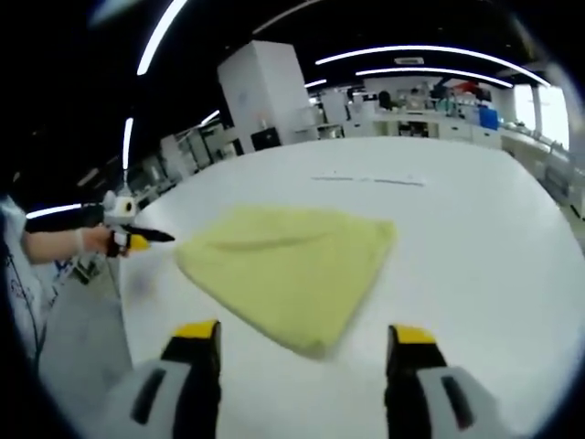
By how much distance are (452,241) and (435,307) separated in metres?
0.112

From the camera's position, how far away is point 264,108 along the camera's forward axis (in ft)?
7.975

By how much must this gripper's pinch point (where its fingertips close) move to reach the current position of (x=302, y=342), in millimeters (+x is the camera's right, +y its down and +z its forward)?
(-11, 42, 28)

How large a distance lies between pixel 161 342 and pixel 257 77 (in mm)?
3265

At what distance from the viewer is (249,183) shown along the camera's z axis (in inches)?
25.66

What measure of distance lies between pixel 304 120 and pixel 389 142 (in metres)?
2.166

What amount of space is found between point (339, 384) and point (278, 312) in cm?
9.8

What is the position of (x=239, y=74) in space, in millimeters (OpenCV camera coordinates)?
(-1031, -2650, 2230)

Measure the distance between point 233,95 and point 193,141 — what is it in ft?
10.938

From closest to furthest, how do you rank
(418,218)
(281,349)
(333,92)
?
(281,349)
(418,218)
(333,92)

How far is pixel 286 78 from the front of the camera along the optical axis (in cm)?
240.3

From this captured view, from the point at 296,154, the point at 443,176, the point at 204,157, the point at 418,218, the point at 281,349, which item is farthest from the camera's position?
the point at 204,157

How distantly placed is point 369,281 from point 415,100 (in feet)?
18.808

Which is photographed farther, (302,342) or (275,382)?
(302,342)

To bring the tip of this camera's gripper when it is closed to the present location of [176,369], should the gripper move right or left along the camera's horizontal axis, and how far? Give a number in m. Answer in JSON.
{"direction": "left", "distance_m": 0.062}

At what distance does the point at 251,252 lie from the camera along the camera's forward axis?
280 millimetres

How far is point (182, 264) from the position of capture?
0.316 meters

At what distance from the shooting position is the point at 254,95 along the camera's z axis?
93.01 inches

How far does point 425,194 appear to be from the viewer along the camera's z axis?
31.7cm

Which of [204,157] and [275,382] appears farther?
[204,157]

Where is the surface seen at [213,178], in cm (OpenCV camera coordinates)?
(-49.5, -31.5, 97.0)

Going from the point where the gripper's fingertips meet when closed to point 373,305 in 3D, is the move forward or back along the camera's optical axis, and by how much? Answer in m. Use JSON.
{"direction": "forward", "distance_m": 0.047}

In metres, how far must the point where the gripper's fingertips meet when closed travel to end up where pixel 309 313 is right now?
0.055

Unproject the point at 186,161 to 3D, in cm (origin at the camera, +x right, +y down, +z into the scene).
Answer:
(-356.5, -228.8, 491.4)

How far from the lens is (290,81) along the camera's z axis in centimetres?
248.3

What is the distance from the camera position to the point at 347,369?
0.409ft

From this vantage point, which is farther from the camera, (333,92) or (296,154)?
(333,92)
